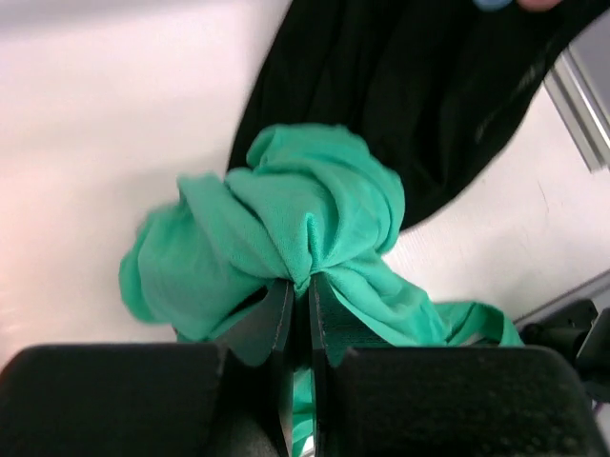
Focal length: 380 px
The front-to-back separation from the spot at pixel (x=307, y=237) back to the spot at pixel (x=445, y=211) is 0.34 metres.
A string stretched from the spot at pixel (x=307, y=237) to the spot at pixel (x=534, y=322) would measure 0.46 metres.
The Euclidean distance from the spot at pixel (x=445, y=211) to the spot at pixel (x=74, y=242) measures 0.42 metres.
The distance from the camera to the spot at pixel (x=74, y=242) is 0.37 metres.
